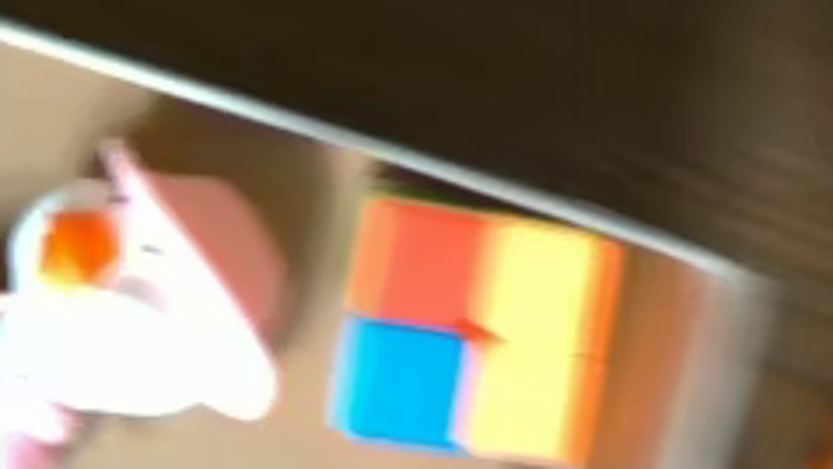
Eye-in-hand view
the colour cube near (484, 288)_width: 54 millimetres
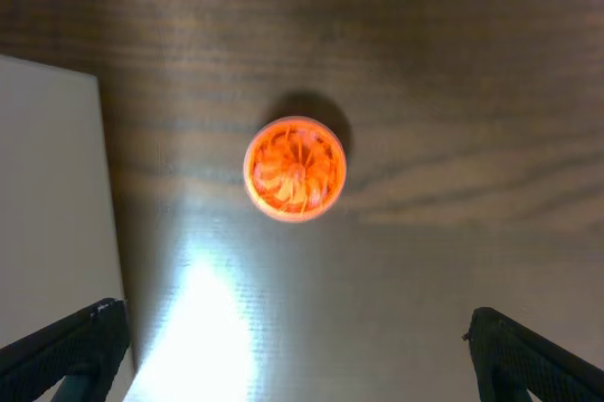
the orange disc near (294, 160)_width: 51 millimetres
